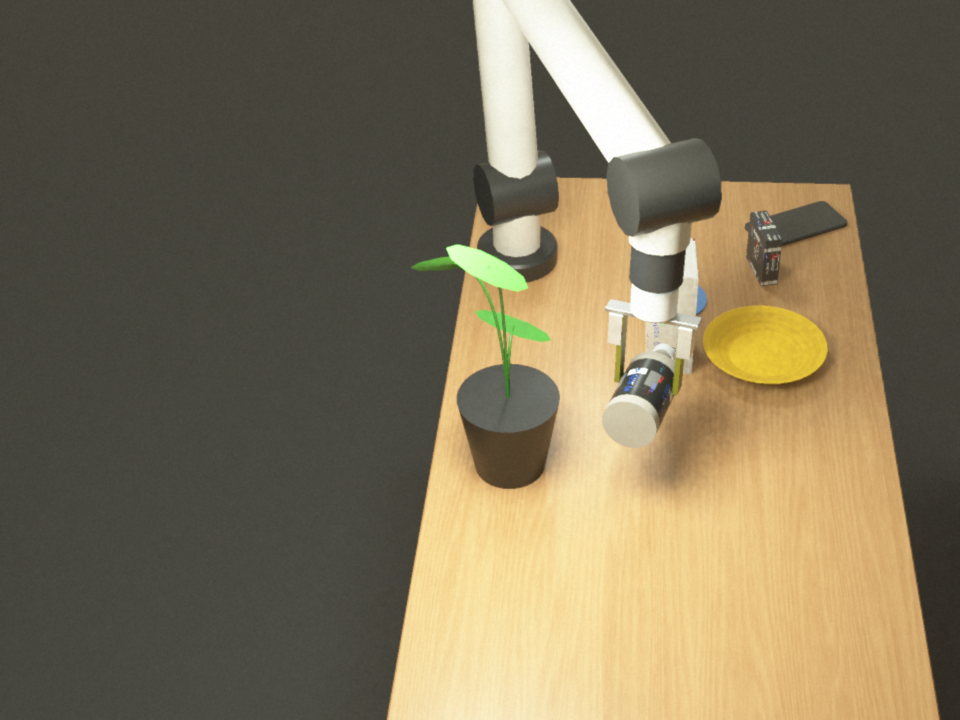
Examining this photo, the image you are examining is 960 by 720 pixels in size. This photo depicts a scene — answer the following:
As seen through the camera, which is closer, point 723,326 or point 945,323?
point 723,326

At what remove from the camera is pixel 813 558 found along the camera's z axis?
5.972 feet

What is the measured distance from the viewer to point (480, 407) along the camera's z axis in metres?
1.876

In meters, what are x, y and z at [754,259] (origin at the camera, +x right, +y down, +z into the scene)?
(0.420, -0.154, 2.256)

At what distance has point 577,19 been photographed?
1.870m

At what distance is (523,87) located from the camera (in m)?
2.118

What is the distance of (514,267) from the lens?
2247 millimetres

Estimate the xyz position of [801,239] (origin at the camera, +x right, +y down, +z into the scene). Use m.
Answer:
(0.507, -0.190, 2.325)

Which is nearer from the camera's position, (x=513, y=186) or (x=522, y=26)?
(x=522, y=26)

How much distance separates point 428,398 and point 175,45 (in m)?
1.771

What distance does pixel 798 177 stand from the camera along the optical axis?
367.5 centimetres

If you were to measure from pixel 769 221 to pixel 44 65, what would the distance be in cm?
272.3

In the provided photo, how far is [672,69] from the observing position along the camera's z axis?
411.0 centimetres

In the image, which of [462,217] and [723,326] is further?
[462,217]

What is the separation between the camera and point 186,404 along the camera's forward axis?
122.17 inches

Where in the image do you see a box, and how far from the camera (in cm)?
(764,248), 219.8 cm

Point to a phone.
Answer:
(806, 222)

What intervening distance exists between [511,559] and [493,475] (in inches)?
5.04

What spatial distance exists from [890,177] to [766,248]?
1605mm
